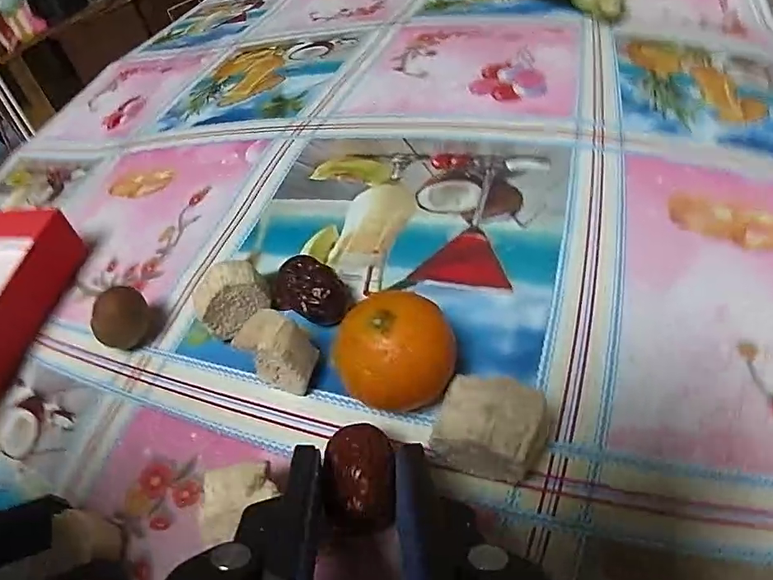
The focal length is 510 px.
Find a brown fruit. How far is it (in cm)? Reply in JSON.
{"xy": [357, 462], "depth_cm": 11.6}
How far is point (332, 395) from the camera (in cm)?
14.8
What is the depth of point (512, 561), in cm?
7.6
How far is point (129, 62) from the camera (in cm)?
41.3
